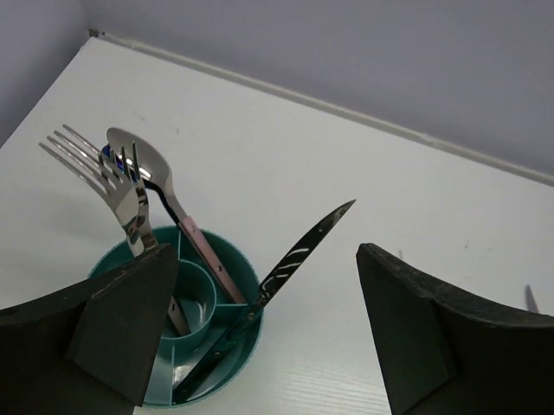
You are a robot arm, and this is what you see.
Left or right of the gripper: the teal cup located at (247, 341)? Left.
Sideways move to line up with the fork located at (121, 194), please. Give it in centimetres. Left by 9.8 cm.
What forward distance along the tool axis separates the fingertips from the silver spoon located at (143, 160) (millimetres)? 130 mm.
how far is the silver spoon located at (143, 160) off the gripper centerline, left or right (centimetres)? Left by 10.7 cm.
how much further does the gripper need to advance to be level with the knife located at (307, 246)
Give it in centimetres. 6.8 cm.
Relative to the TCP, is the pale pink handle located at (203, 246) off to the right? No.
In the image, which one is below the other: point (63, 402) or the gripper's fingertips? Point (63, 402).
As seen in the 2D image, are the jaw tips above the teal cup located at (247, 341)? Yes.
